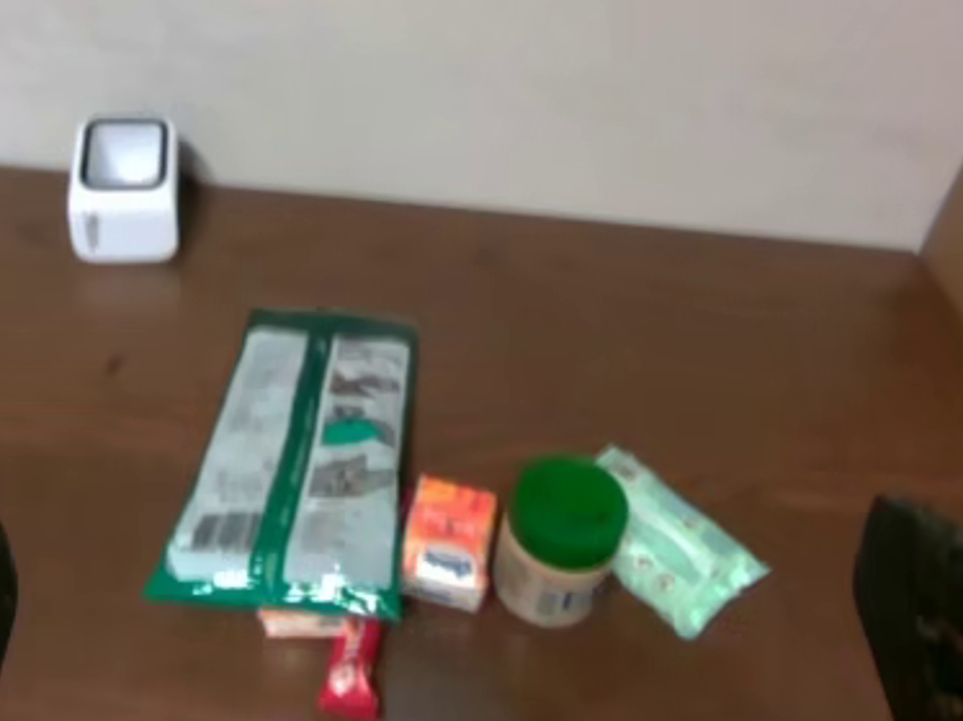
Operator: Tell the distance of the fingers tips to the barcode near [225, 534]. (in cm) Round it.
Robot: That's about 43 centimetres.
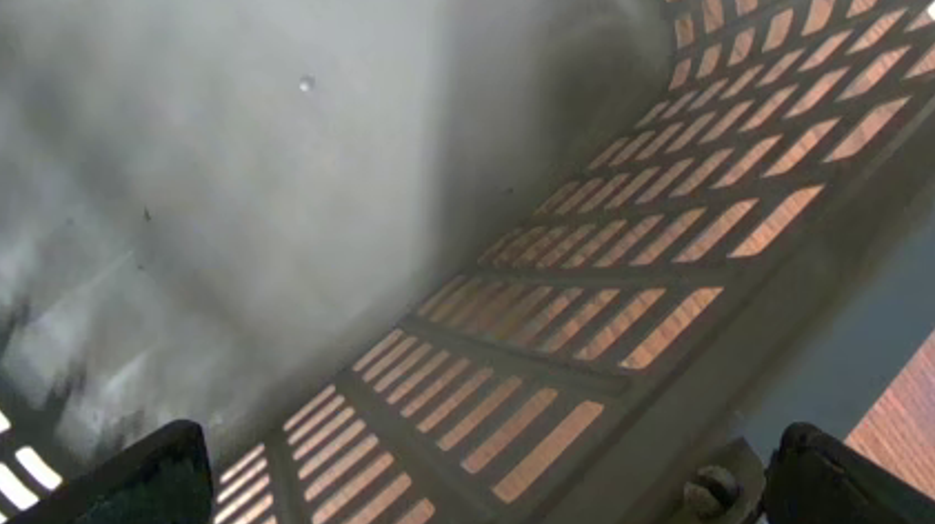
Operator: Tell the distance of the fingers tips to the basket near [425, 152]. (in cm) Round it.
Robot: That's about 28 centimetres.
